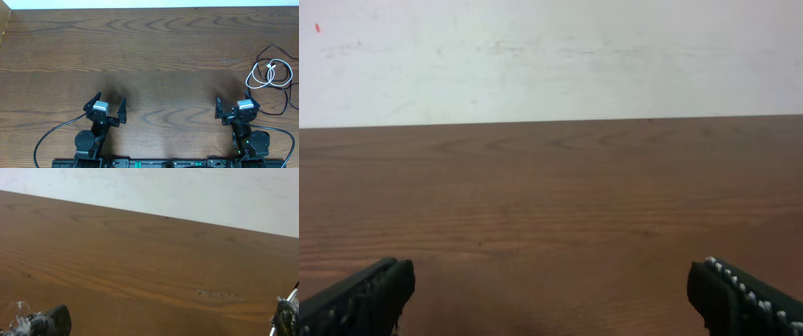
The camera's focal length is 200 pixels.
(1) What distance separates the point at (256,330) from the camera?
[A] 24.7 inches [B] 11.2 inches [C] 2.3 inches [D] 5.1 inches
Solution: B
(2) I'd like the distance from the camera to the point at (294,184).
[A] 18.7 inches [B] 9.8 inches
Solution: A
(3) which one closer to camera, the point at (247,326) or the point at (87,266)?
[A] the point at (87,266) [B] the point at (247,326)
Solution: B
(4) How much distance separates the camera from the point at (294,331)?
[A] 2.9 inches [B] 6.0 inches [C] 1.4 inches
Solution: A
